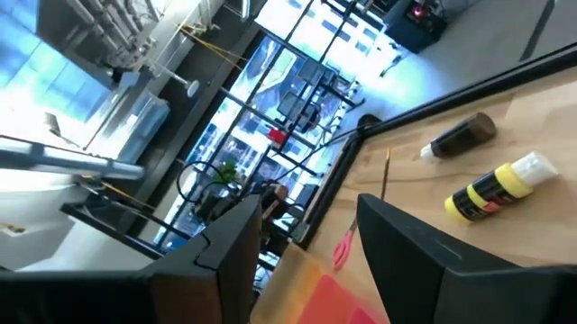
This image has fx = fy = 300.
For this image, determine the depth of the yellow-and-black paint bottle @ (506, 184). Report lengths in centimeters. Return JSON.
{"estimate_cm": 27.3}
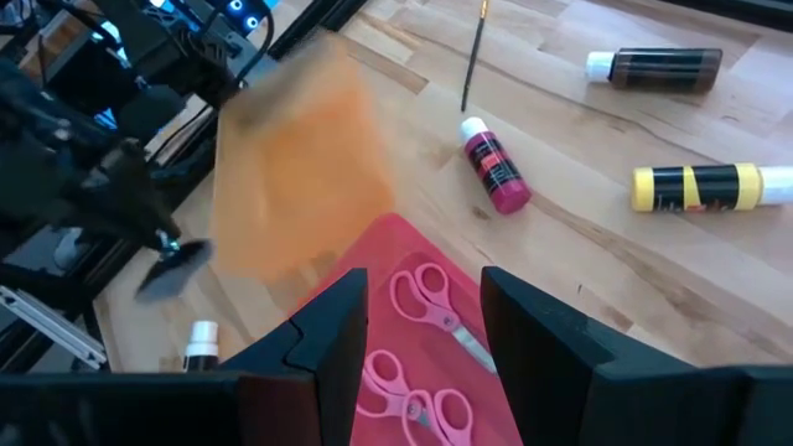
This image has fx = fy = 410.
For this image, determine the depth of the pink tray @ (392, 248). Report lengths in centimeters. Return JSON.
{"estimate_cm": 38.1}
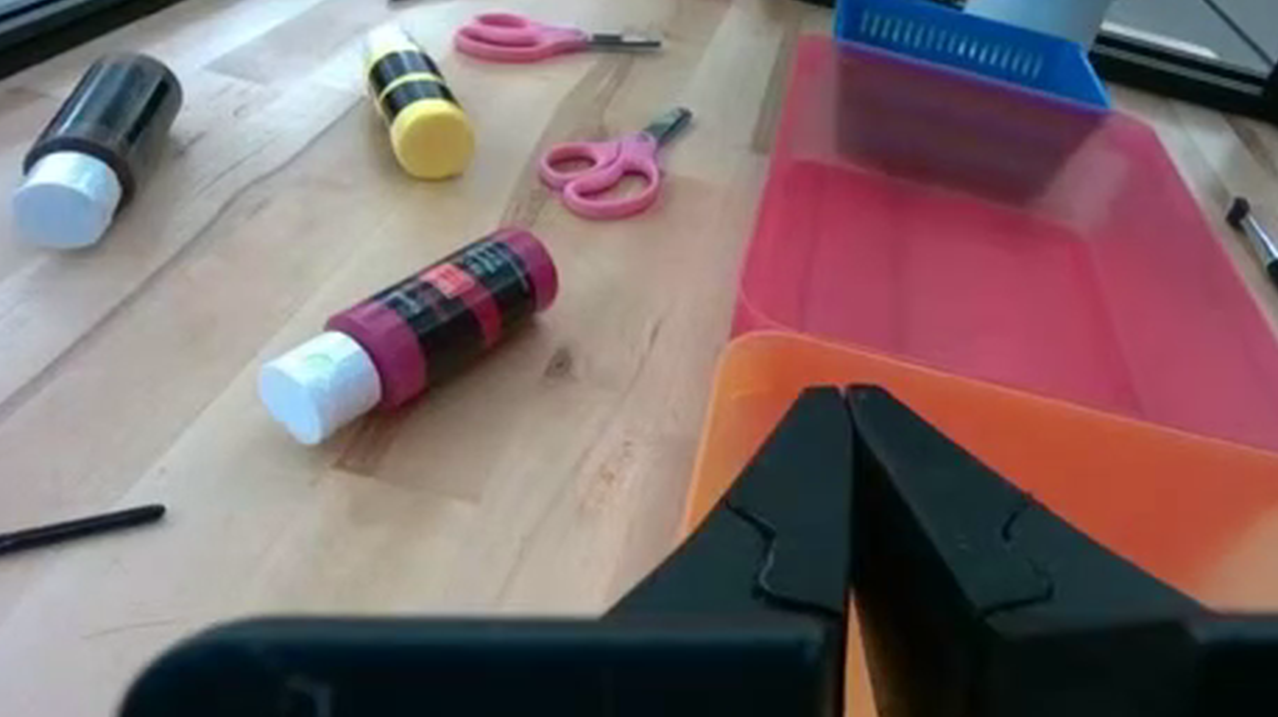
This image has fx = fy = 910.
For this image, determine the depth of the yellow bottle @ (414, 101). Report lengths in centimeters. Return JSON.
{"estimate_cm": 38.5}
